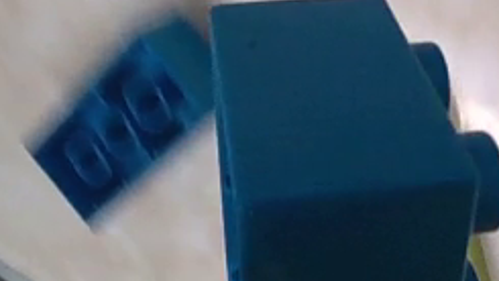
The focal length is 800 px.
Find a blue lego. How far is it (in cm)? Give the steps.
Position in the image: (151, 94)
Edge pixels: (94, 75), (165, 151)
Apparent span = sqrt((165 - 94)**2 + (151 - 75)**2) = 104 px
Actual span ~ 2.9 cm
Distance = focal length * actual span / apparent span = 800 * 2.9 / 104 = 22.3 cm
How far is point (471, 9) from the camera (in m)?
0.193
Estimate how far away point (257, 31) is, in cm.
8.3
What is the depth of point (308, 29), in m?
0.084
